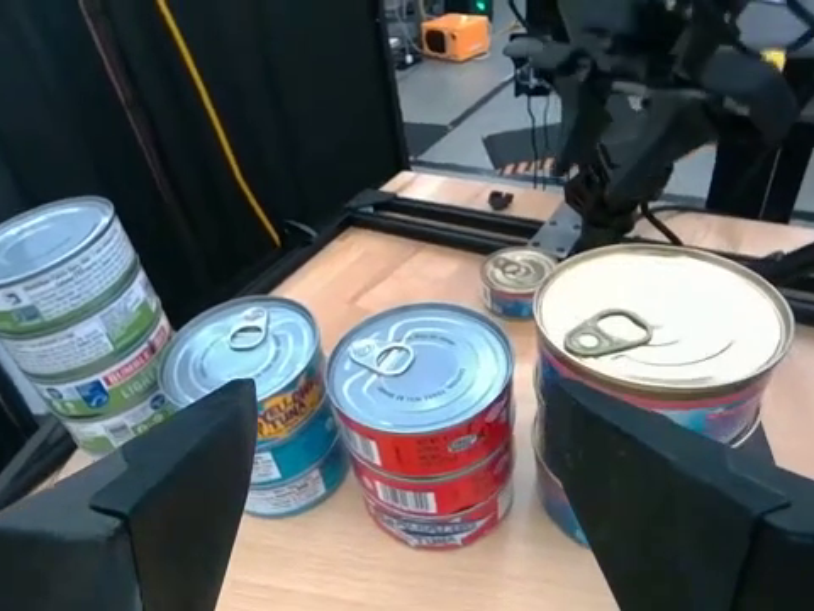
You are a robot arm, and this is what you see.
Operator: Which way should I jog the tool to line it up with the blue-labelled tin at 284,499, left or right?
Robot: Left, as far as I can tell.
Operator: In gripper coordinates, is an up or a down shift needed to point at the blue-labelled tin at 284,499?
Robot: Move the gripper down.
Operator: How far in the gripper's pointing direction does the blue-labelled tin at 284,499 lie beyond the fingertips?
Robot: Around 15.3cm to go.
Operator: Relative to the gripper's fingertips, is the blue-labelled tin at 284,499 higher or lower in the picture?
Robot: The blue-labelled tin at 284,499 is lower in the picture.
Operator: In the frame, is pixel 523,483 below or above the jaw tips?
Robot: Pixel 523,483 appears below the jaw tips in the frame.
